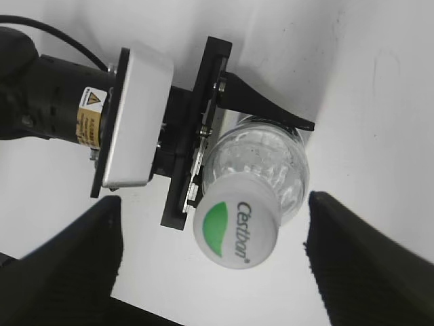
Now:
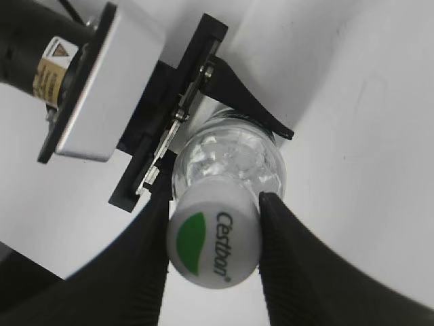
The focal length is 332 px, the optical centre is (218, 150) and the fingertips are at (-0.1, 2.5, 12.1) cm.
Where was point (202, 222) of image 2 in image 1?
[224, 211]
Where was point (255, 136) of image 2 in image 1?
[272, 134]
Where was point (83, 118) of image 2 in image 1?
[119, 150]
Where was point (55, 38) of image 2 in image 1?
[87, 88]
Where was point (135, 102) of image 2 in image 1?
[157, 127]
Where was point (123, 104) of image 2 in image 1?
[148, 131]
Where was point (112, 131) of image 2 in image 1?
[145, 156]
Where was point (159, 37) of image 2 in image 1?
[168, 67]
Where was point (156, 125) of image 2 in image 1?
[184, 144]
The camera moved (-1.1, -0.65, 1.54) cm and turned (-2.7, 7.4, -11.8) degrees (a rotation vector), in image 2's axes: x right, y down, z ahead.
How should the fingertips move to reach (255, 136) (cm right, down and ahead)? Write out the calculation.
Same point in image 1: (272, 134)
Lens distortion: small
Without the rotation = (272, 134) rotated by (2.7, -7.4, 11.8) degrees = (233, 126)
Shift in x = 233 - 255 = -22 px
Pixels from centre = 233 - 218 = 15 px
Depth = (focal length * move right - pixels from centre * move ahead) / shift = (332 * (-1.1) - 15 * 1.54) / (-22) = (-365.2 - 23.1) / (-22) = -388.3 / (-22) = 17.7 cm
Right of the camera = (x - centre x) * depth / focal length = (255 - 218) * 17.7 / 332 = 2.0 cm
Down from the camera = (y - centre y) * depth / focal length = (136 - 150) * 17.7 / 332 = -0.7 cm
From the fingertips = (right, down, depth) - fingertips = (2.0, -0.7, 17.7) - (-0.1, 2.5, 12.1) = (2.1, -3.2, 5.6) cm
Between the fingers? no
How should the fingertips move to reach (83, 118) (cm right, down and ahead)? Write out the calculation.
Same point in image 1: (119, 150)
Lens distortion: small
Without the rotation = (119, 150) rotated by (2.7, -7.4, 11.8) degrees = (74, 108)
Shift in y = 108 - 118 = -10 px
Pixels from centre = 108 - 150 = -42 px
Depth = (focal length * move down - pixels from centre * move ahead) / shift = (332 * (-0.65) - (-42) * 1.54) / (-10) = (-215.8 - (-64.68)) / (-10) = -151.12 / (-10) = 15.1 cm
Right of the camera = (x - centre x) * depth / focal length = (83 - 218) * 15.1 / 332 = -6.1 cm
Down from the camera = (y - centre y) * depth / focal length = (118 - 150) * 15.1 / 332 = -1.5 cm
From the fingertips = (right, down, depth) - fingertips = (-6.1, -1.5, 15.1) - (-0.1, 2.5, 12.1) = (-6.0, -4.0, 3.0) cm
Between the fingers? no
